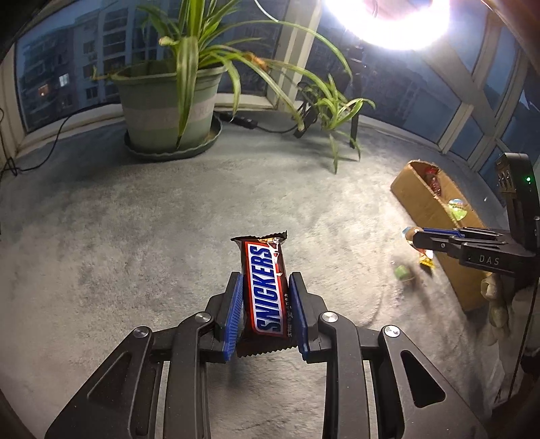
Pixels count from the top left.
The spot at (x=315, y=269) and the spot at (x=325, y=162): distance? Use a full sentence. Answer: In the real scene, the spot at (x=315, y=269) and the spot at (x=325, y=162) are separated by 18.6 centimetres, point to point.
Please report the distance between the lens and the spot at (x=410, y=146). Use a full sentence. Answer: The depth of the spot at (x=410, y=146) is 51.5 centimetres.
At what distance from the camera does the spot at (x=141, y=112) appear? Use a full sentence. Answer: The spot at (x=141, y=112) is at a depth of 17.0 centimetres.
Which object lies further away from the lens, the spot at (x=281, y=176) or the spot at (x=325, y=162)? Use a full sentence. Answer: Between the spot at (x=281, y=176) and the spot at (x=325, y=162), the more distant from the lens is the spot at (x=325, y=162).
So how far away from us is the spot at (x=315, y=269) in this picture? Use a full sentence. Answer: From the lens, the spot at (x=315, y=269) is about 18.0 centimetres away.
Please compare the spot at (x=412, y=220) and the spot at (x=425, y=317) and say which is nearer to the camera. Use a full sentence. Answer: Checking the spot at (x=412, y=220) against the spot at (x=425, y=317), the one with less depth is the spot at (x=425, y=317).
How far do you reckon the spot at (x=281, y=176) is from the spot at (x=141, y=112)? Use a full sentence. Answer: The direct distance between the spot at (x=281, y=176) and the spot at (x=141, y=112) works out to 18.5 centimetres.
